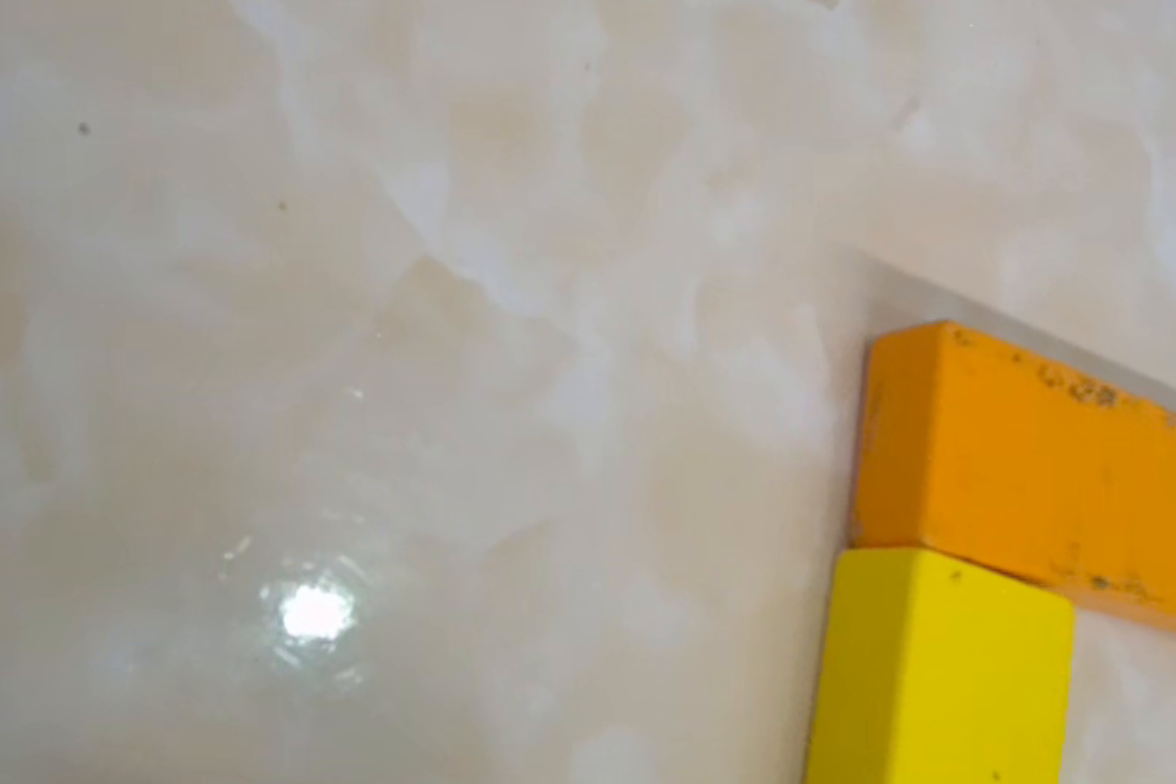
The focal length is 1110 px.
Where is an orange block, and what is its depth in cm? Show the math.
Pixel: (1029, 470)
Endpoints: (1065, 595), (1119, 390)
Size in the image = √((1119 − 1065)² + (595 − 390)²) = 212 px
Actual size ≈ 2.9 cm
Distance from the camera = focal length × actual size ÷ size in the image = 1110 × 2.9 ÷ 212 = 15.2 cm
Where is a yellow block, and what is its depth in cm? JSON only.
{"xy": [940, 690], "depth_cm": 13.6}
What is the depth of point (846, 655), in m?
0.141
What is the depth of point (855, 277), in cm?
15.3
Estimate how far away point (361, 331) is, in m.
0.119
